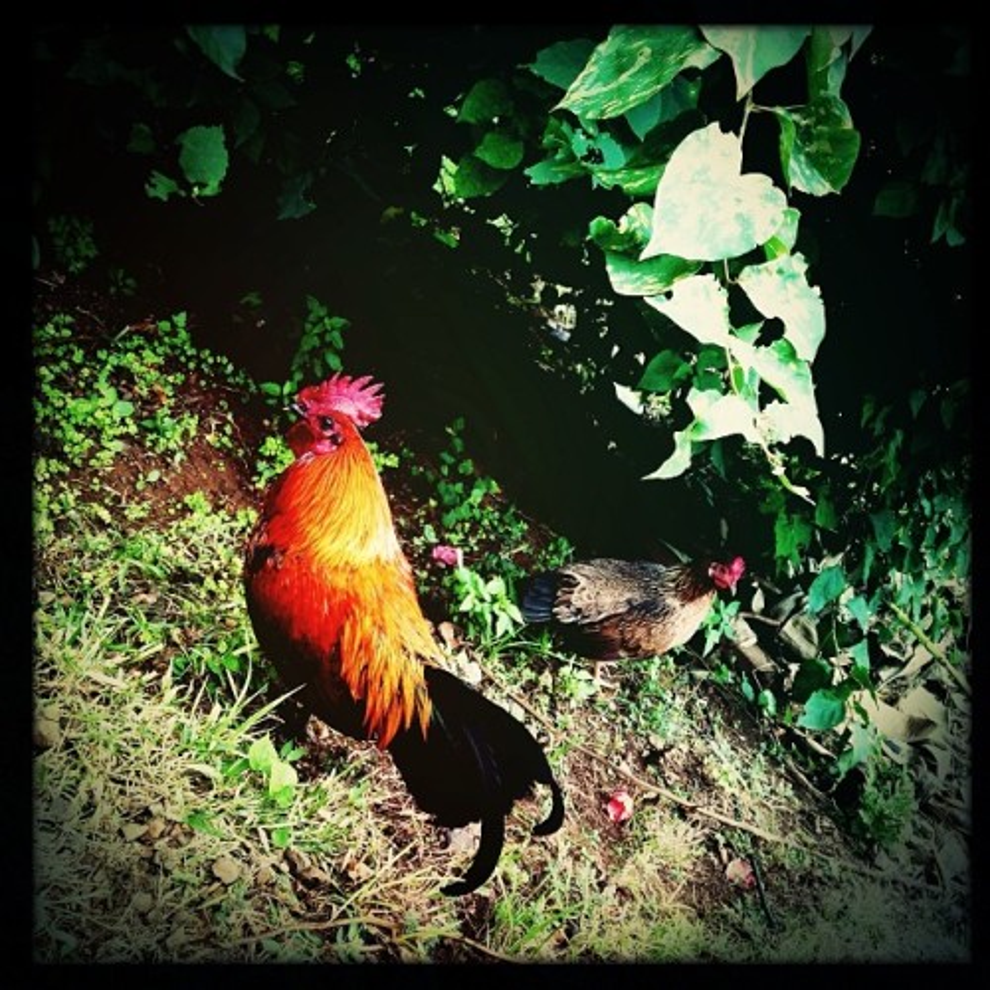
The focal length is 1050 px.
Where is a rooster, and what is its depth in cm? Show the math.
Pixel: (379, 632)
Opposite edges: (296, 402), (494, 870)
Apparent size = √((494 - 296)² + (870 - 402)²) = 508 px
True size ≈ 51.6 cm
Distance = focal length · true size / apparent size = 1050 · 51.6 / 508 = 106.7 cm
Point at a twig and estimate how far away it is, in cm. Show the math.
Pixel: (711, 812)
Opposite edges: (478, 662), (937, 888)
Apparent size = √((937 - 478)² + (888 - 662)²) = 512 px
True size ≈ 55.4 cm
Distance = focal length · true size / apparent size = 1050 · 55.4 / 512 = 113.6 cm
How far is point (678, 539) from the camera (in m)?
1.16
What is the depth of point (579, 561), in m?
1.14
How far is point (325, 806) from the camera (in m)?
1.06
